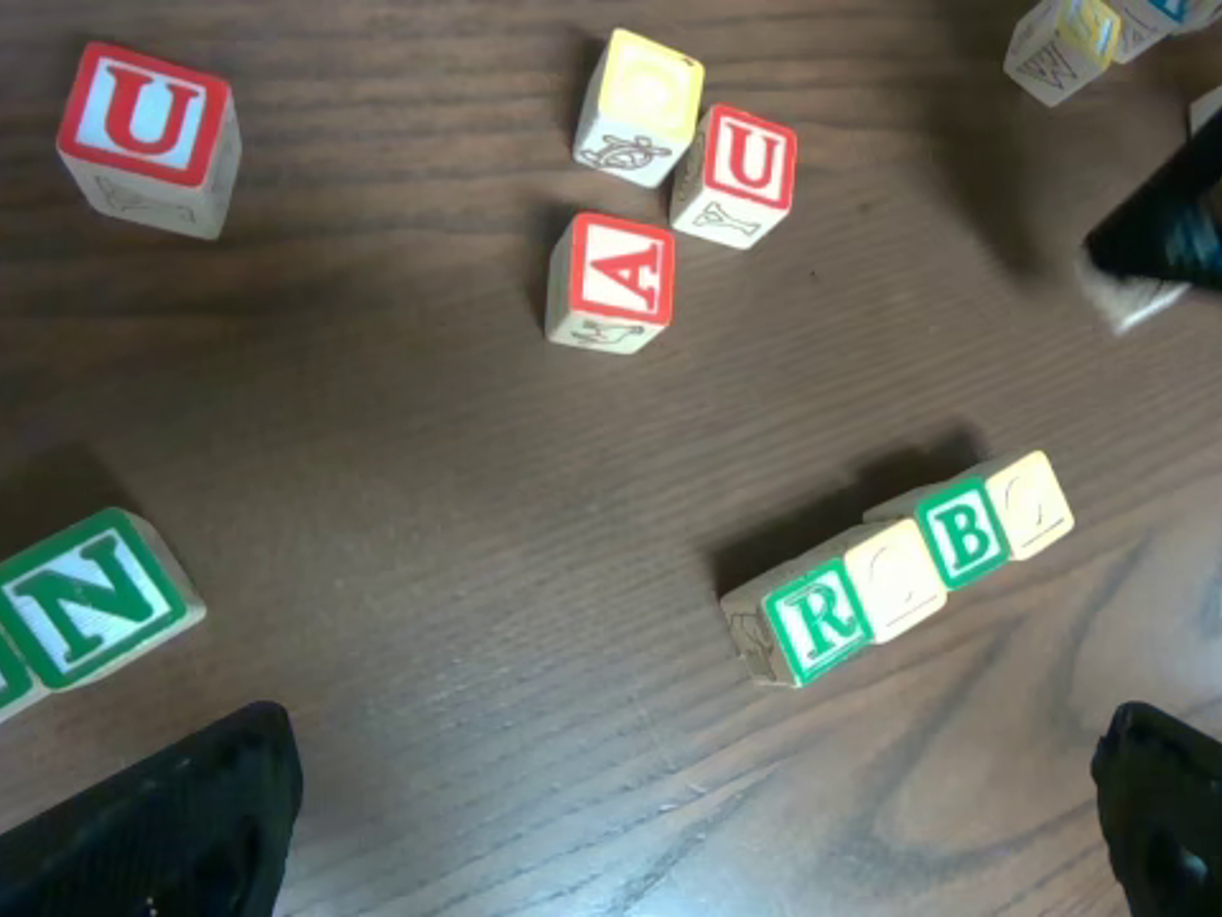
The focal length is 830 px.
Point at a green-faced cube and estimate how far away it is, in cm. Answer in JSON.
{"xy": [92, 597], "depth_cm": 17.3}
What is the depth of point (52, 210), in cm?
20.9
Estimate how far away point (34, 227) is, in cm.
20.7
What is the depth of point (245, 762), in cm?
8.5
